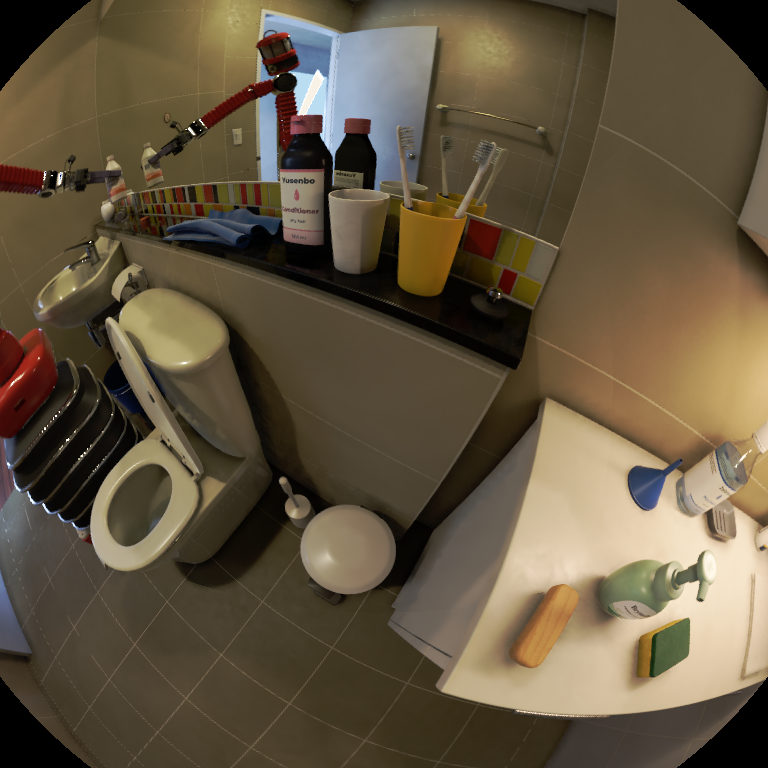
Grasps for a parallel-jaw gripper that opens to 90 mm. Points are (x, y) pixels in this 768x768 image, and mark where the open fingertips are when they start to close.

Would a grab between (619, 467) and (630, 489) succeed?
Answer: No

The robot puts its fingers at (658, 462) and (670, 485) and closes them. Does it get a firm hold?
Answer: Yes

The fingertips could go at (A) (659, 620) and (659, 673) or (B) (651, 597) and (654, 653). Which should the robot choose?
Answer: A

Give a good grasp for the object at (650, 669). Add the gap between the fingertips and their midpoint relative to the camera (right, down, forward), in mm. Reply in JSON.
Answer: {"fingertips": [[637, 683], [648, 625]], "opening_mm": 84, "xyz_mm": [327, 340, 136]}

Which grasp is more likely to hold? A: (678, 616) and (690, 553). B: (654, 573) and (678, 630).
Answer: A

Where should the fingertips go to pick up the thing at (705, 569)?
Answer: [[672, 573], [695, 592]]

